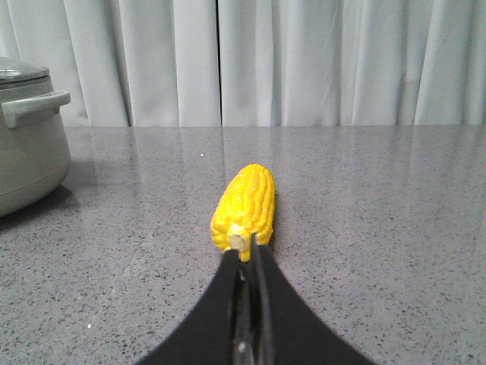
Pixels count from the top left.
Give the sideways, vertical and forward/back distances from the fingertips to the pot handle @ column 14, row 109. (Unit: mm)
Left 215 mm, then up 3 mm, then forward 249 mm
